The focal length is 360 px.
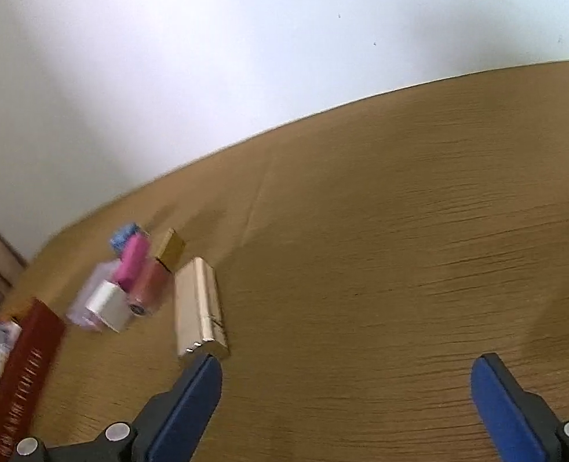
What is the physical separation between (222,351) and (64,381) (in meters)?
0.212

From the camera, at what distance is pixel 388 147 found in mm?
319

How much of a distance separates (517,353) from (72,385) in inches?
13.63

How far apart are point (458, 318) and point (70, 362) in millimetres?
349

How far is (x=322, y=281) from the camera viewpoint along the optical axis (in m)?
0.219

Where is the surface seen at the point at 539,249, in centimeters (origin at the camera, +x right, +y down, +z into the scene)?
(13.6, 0.8, 15.7)

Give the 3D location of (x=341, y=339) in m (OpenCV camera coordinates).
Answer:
(0.029, 0.056, 0.178)

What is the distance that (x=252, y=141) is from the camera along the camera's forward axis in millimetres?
508

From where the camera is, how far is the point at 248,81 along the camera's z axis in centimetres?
45.5

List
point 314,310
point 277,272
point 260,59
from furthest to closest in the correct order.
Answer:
point 260,59, point 277,272, point 314,310

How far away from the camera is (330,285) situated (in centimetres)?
21.4

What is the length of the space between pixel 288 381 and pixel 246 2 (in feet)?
1.382

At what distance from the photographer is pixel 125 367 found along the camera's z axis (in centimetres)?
24.8

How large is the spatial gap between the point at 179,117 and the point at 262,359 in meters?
0.435

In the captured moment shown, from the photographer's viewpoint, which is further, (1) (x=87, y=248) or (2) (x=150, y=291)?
(1) (x=87, y=248)

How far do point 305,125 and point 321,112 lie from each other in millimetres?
28

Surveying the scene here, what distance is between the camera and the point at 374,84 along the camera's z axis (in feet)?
1.357

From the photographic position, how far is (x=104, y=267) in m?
0.350

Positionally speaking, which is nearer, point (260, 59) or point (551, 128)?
point (551, 128)

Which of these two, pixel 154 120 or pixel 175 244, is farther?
pixel 154 120

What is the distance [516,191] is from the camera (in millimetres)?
198

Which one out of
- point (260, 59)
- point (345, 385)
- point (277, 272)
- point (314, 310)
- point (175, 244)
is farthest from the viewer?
point (260, 59)

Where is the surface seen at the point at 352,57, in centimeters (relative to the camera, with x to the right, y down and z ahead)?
(7.6, -21.6, 39.9)
